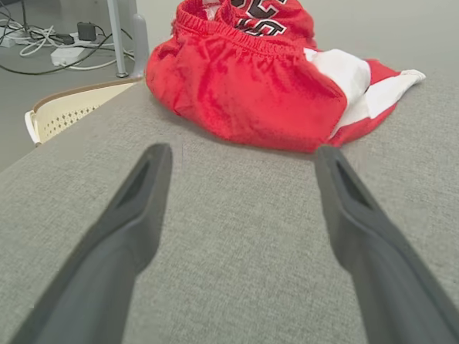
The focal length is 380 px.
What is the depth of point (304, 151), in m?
0.286
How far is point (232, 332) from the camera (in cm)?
18.1
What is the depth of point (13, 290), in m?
0.199
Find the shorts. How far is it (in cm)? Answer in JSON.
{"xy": [256, 72], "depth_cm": 30.9}
